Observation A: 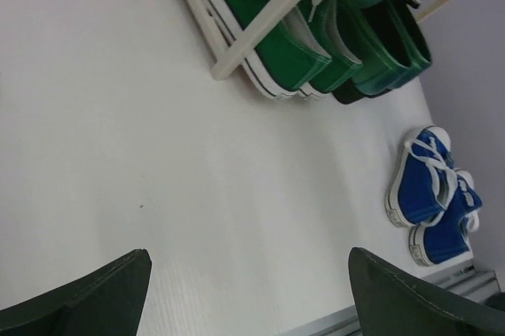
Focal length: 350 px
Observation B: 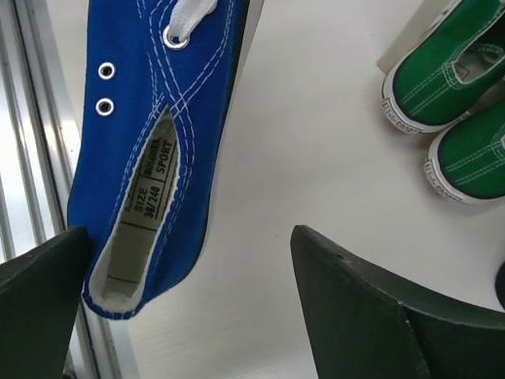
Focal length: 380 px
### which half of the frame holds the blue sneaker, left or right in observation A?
right

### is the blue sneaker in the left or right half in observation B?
left

